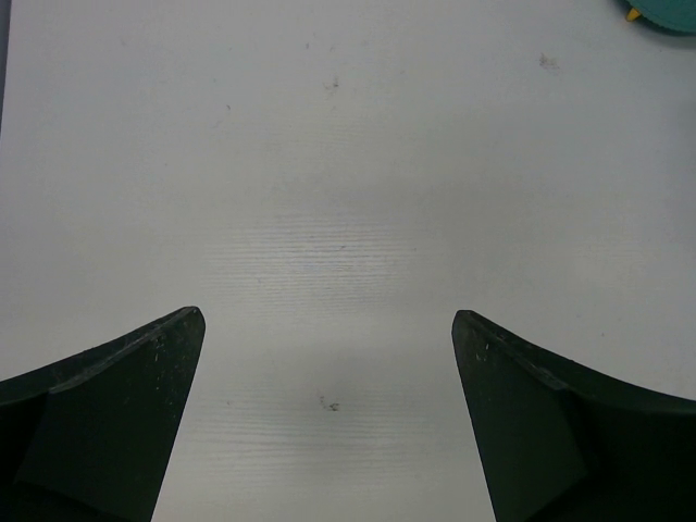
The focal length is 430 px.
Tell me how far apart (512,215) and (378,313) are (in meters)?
0.14

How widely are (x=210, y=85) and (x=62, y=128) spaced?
0.434 ft

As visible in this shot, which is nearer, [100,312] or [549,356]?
[549,356]

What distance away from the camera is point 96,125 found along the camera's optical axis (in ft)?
1.19

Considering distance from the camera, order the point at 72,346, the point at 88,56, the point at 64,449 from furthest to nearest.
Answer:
1. the point at 88,56
2. the point at 72,346
3. the point at 64,449

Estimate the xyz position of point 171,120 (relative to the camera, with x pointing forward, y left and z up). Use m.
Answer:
(0.365, 0.149, 0.128)

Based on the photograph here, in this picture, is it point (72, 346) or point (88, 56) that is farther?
point (88, 56)

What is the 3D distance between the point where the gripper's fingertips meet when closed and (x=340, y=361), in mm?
205

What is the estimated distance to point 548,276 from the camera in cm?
35.7

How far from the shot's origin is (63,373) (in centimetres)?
8.6

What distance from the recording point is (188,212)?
0.36 meters

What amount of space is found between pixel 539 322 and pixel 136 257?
1.116 ft

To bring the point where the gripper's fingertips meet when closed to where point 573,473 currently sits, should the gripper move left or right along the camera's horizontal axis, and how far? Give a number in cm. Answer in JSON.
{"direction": "right", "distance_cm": 4.5}

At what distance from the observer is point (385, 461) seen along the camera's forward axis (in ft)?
1.11

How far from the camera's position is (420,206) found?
0.36m

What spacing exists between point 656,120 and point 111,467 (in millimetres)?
470

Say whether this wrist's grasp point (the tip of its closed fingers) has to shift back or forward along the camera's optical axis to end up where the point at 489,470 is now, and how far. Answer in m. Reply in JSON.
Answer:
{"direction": "back", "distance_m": 0.035}

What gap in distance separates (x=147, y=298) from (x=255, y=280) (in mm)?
89

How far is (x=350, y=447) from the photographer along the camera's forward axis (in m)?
0.34

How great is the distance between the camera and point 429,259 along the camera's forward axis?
0.36m

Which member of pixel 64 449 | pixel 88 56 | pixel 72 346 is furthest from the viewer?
pixel 88 56

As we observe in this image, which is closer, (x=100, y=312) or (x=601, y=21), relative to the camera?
(x=100, y=312)

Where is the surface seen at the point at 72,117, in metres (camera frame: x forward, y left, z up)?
(0.364, 0.235, 0.130)

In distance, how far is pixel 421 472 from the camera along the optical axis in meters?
0.34

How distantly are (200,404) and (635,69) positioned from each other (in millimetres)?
480

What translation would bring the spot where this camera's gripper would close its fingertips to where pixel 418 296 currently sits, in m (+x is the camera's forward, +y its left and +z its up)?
(0.204, -0.067, -0.007)

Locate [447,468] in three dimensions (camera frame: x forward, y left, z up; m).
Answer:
(0.338, -0.083, -0.160)
